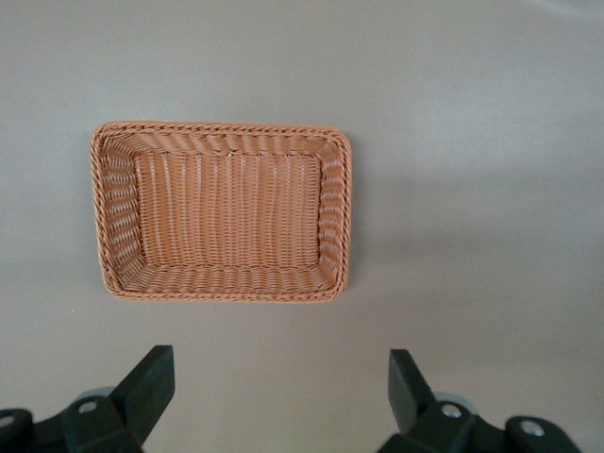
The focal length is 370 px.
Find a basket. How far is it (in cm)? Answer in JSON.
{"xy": [214, 211], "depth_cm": 55.6}
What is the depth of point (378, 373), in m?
0.626
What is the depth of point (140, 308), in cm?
58.2
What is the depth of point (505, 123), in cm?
55.8
